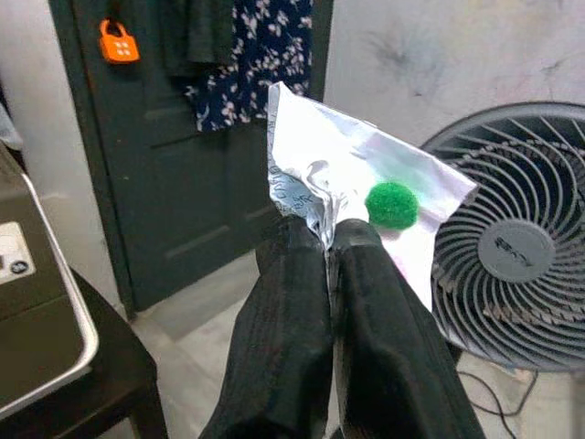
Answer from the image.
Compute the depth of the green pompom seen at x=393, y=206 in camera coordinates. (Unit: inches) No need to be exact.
5 in.

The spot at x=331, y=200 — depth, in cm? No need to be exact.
10 cm.

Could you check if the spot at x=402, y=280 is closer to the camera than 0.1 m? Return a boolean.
True

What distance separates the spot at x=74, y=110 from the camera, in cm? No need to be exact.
77 cm.

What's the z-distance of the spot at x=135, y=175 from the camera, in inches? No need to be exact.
36 in.

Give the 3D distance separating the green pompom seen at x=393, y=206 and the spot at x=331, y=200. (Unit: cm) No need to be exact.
4 cm.

